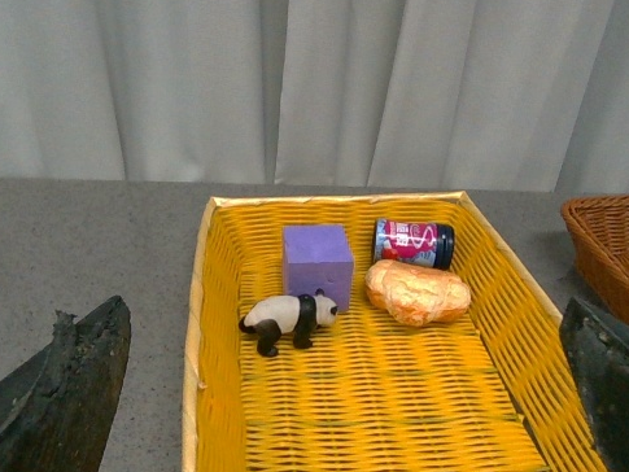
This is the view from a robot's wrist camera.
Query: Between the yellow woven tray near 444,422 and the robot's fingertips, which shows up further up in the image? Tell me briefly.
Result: The robot's fingertips are further up in the image.
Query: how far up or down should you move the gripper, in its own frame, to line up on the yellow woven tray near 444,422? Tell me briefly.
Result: 26.4 centimeters down.
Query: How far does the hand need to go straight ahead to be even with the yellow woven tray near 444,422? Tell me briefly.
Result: About 18.4 centimeters along the axis.
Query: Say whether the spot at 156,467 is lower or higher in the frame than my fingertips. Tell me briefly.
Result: In the frame, the spot at 156,467 appears lower than the fingertips.
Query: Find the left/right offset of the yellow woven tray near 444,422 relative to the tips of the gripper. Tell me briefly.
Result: 10.6 centimeters to the right, roughly.
